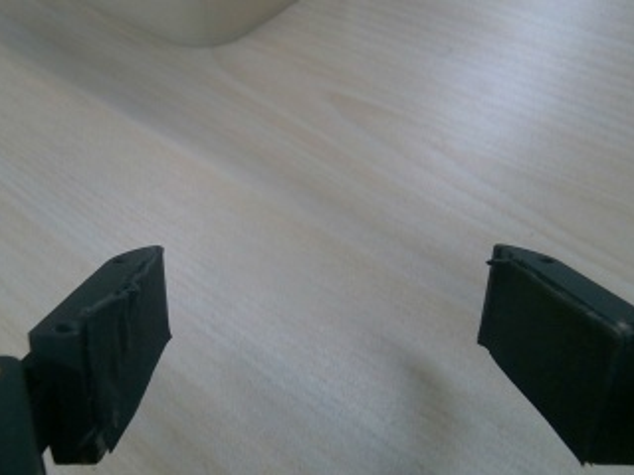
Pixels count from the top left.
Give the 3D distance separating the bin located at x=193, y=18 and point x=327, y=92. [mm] Straight line: 71 millimetres.
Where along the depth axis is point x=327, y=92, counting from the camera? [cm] The depth is 19.2 centimetres.
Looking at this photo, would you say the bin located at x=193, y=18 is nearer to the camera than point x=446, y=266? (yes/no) No
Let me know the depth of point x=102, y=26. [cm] About 21.2 centimetres from the camera.
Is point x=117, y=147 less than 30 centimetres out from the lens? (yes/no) Yes
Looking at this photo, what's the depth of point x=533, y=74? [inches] Maybe 8.2 inches.
